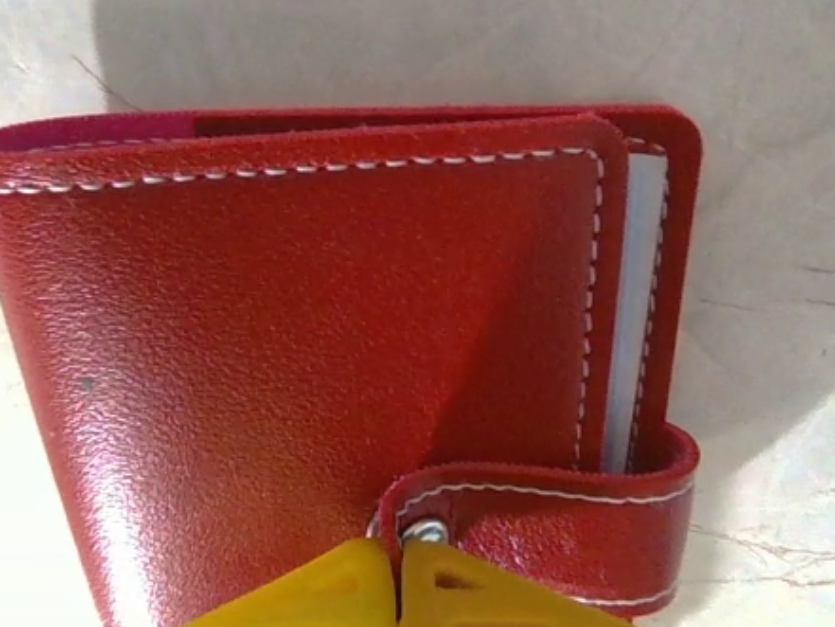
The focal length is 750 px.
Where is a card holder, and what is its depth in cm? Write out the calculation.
Pixel: (302, 330)
Opposite edges: (27, 389), (673, 342)
Size in the image = sqrt((673 - 27)**2 + (389 - 342)**2) = 648 px
True size ~ 7.7 cm
Distance from the camera = focal length * true size / size in the image = 750 * 7.7 / 648 = 8.9 cm
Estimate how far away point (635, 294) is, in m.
0.085
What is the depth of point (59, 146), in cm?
8.2
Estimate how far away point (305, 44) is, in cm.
8.5
